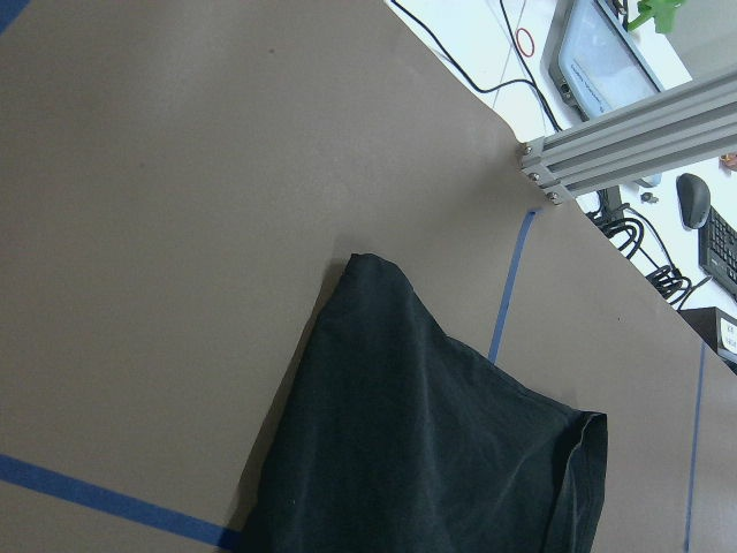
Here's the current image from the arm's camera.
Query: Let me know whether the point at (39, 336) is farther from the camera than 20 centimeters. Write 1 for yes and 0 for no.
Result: 1
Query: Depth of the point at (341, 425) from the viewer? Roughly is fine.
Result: 34 centimeters
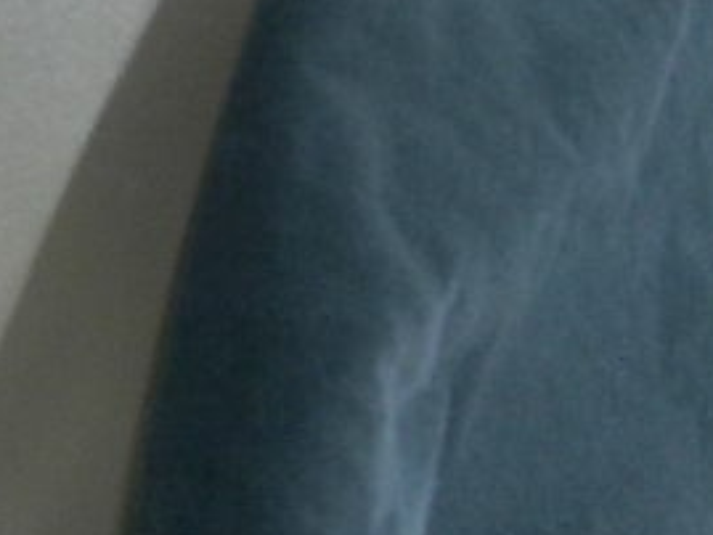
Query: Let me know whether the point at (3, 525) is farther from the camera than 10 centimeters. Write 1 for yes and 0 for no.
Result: 1
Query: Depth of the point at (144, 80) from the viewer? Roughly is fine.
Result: 15 centimeters
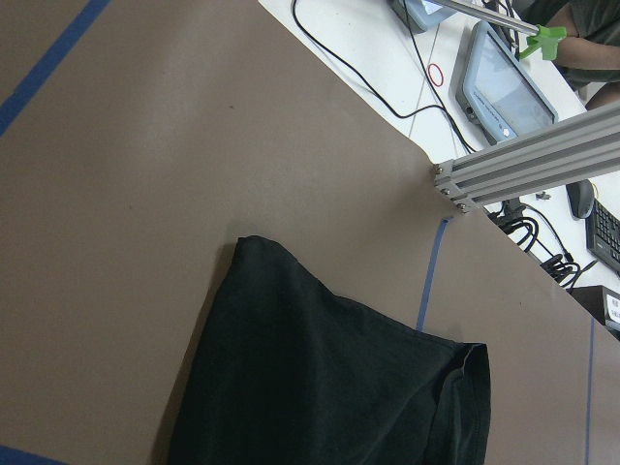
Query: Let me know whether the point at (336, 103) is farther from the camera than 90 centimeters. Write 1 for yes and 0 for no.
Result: 0
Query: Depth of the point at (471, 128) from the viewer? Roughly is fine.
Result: 82 centimeters
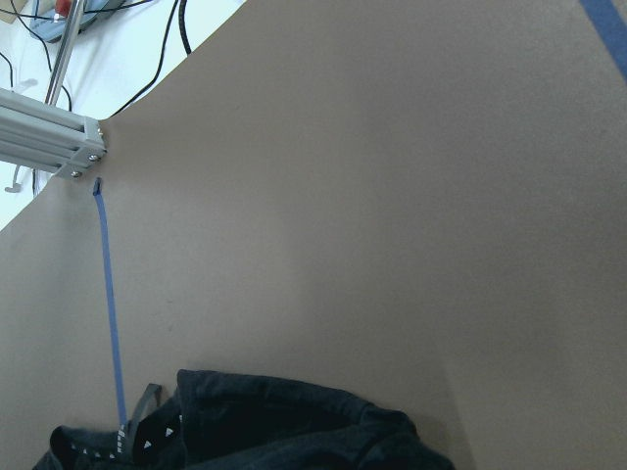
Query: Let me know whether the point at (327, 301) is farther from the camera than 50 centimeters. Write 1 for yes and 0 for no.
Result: 0
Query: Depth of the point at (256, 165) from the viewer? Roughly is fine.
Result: 32 centimeters
